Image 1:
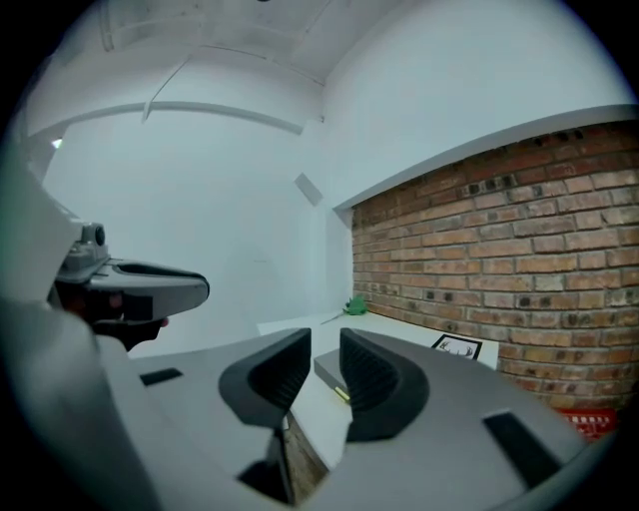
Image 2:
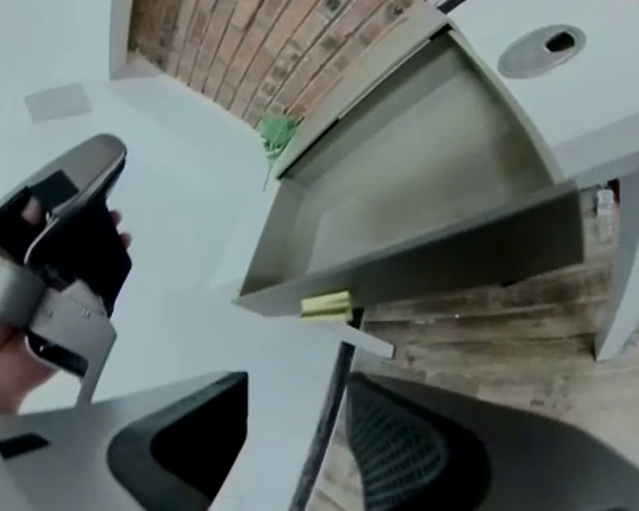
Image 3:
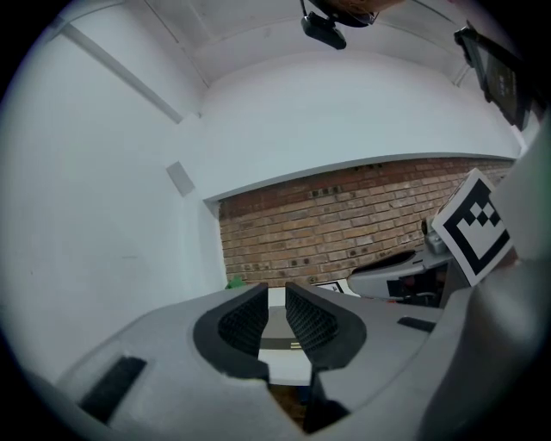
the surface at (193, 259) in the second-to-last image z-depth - 74.1 centimetres.
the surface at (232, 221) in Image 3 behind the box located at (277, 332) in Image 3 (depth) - 64.0 centimetres.
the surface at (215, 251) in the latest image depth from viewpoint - 85.8 centimetres.
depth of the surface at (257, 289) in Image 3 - 9.4 centimetres.
